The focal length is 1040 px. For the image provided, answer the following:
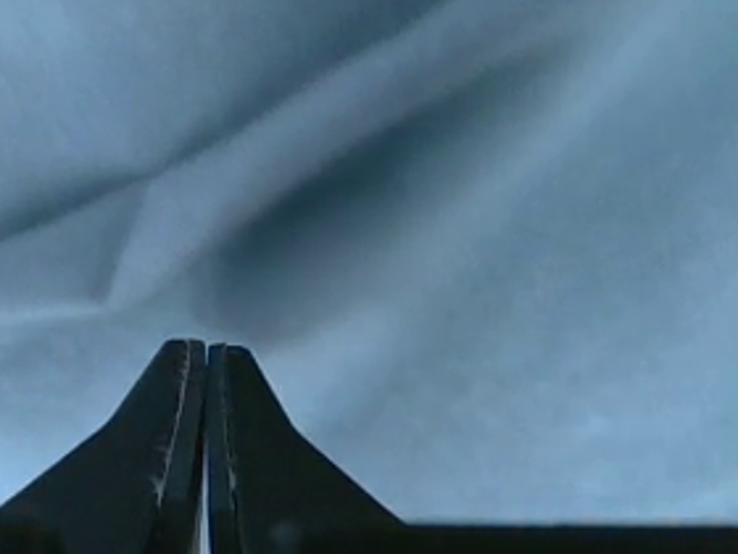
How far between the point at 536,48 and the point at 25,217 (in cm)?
9.1

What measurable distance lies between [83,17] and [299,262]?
0.05 metres

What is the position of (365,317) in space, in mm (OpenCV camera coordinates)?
(-1, 6, 167)

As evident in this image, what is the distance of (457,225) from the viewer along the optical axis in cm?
15.3

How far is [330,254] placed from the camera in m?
0.16

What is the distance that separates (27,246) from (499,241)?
0.08 meters

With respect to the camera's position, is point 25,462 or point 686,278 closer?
point 686,278

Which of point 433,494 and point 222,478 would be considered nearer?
point 222,478

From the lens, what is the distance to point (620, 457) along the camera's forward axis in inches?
6.80

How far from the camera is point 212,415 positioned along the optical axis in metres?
0.11

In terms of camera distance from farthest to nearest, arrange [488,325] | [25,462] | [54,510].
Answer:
[25,462] > [488,325] > [54,510]

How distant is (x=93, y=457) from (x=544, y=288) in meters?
0.08

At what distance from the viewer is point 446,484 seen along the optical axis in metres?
0.18

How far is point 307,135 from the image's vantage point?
14.7 cm

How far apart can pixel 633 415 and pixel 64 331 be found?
9.7 centimetres

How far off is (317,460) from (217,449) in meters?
0.01

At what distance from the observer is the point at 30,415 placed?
0.20 metres

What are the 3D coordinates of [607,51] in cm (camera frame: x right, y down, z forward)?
(2.9, -2.8, 13.2)

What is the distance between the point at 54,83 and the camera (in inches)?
6.09

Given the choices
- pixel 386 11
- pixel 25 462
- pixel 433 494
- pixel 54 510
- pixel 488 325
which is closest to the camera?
pixel 54 510

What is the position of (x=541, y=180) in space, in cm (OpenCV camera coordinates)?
(2.3, -1.3, 14.7)

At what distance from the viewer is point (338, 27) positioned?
0.14 metres
